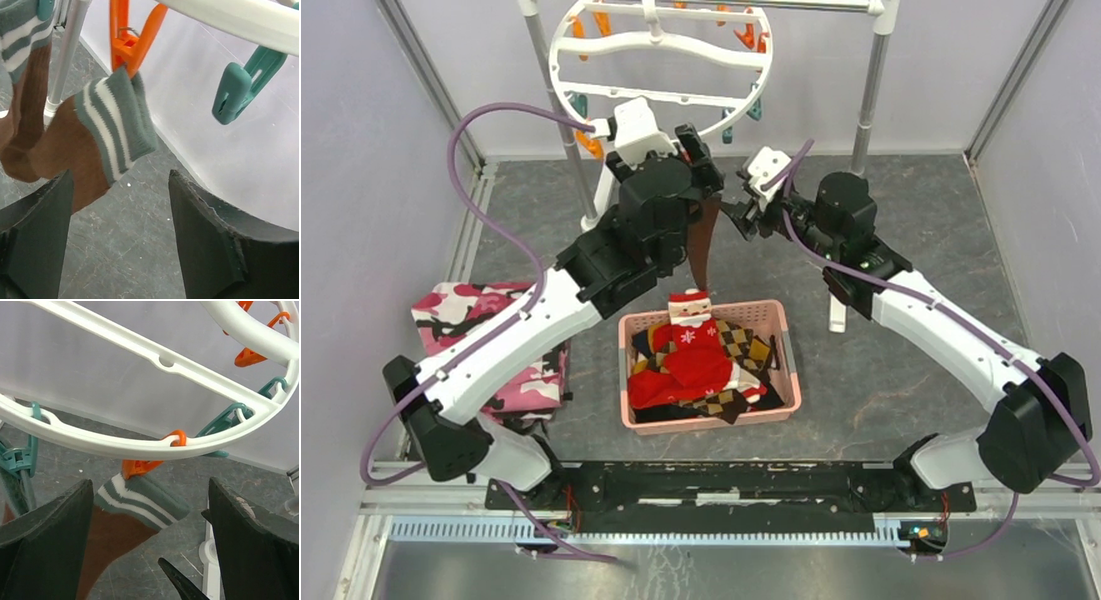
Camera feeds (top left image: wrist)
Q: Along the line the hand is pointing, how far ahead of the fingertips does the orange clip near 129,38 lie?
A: 63 millimeters
